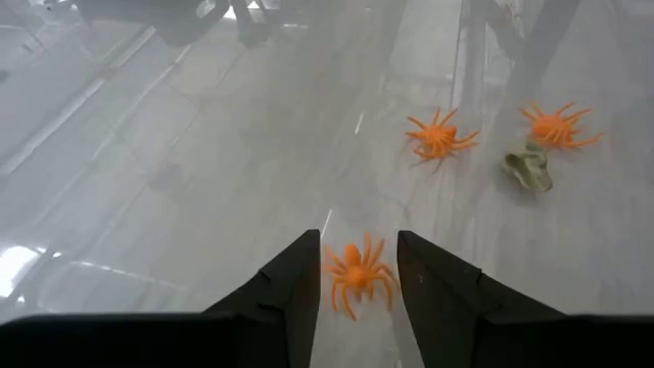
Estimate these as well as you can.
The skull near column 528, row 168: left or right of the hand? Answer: right
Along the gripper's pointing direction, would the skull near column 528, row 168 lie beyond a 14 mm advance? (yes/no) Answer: yes
